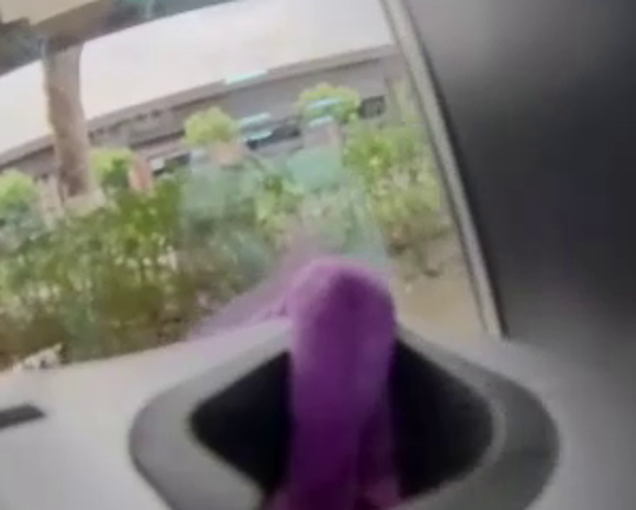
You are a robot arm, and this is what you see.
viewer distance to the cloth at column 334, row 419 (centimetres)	8.9
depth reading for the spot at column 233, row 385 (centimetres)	8.1
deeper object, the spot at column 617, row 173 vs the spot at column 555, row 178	spot at column 555, row 178
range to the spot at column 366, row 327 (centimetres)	8.7
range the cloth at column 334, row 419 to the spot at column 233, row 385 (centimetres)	2.9
